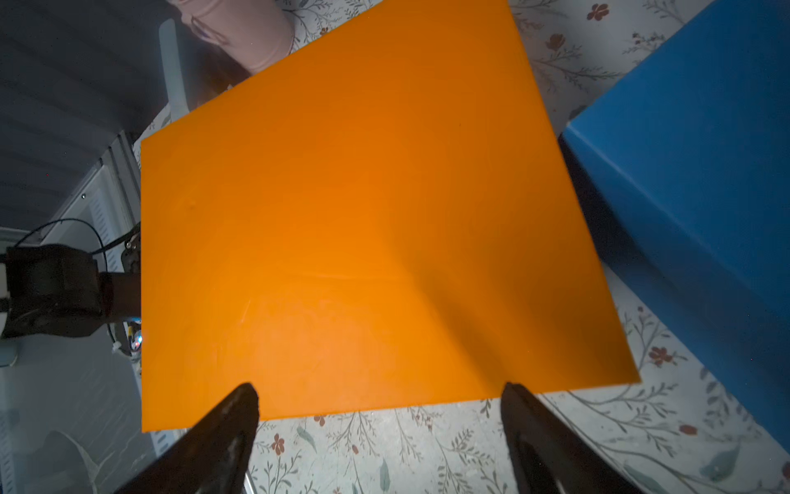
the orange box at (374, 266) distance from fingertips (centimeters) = 8.8
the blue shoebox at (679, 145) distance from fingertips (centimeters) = 17.0
